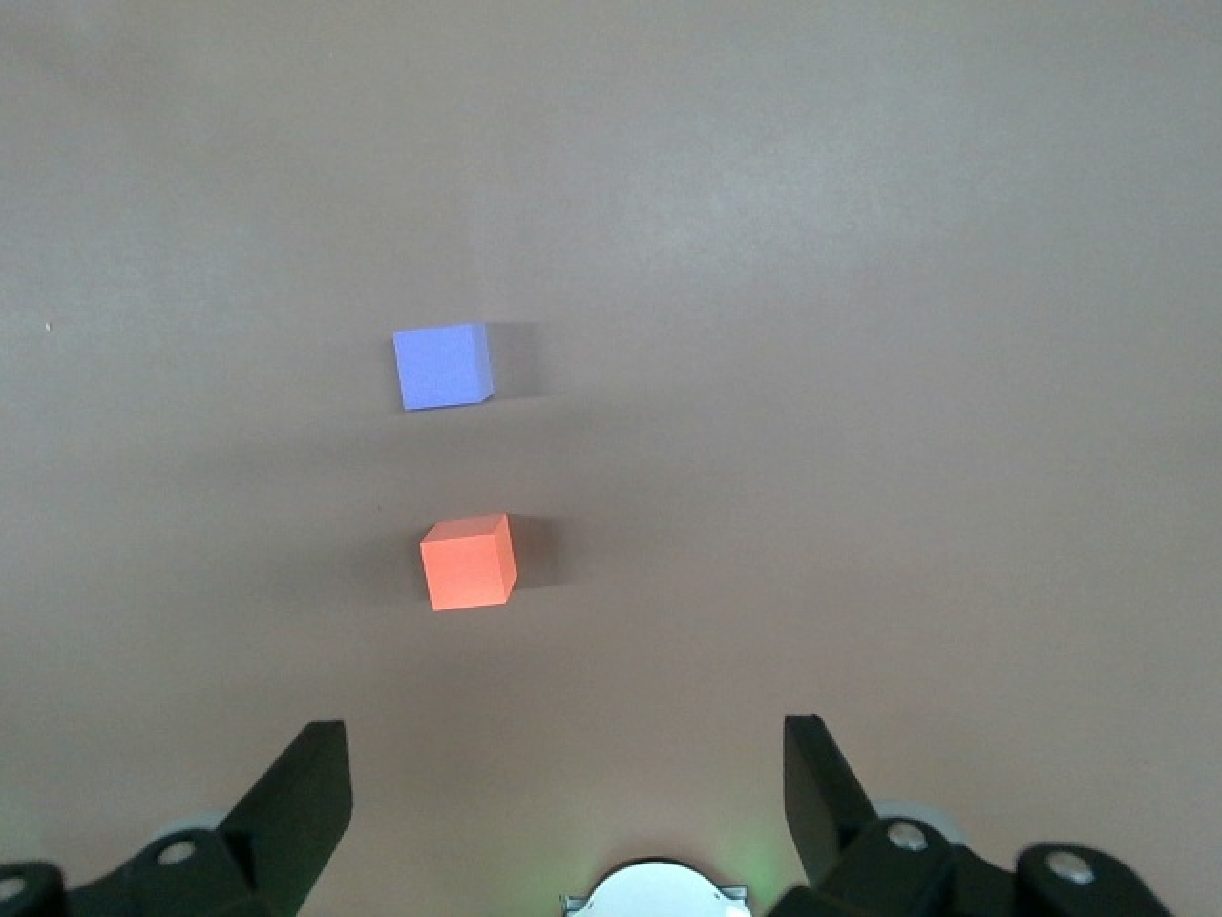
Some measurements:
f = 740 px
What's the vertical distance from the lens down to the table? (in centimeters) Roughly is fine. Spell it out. sixty-two centimetres
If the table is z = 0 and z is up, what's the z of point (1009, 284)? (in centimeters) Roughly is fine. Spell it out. zero centimetres
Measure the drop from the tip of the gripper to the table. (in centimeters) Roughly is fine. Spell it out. forty-seven centimetres
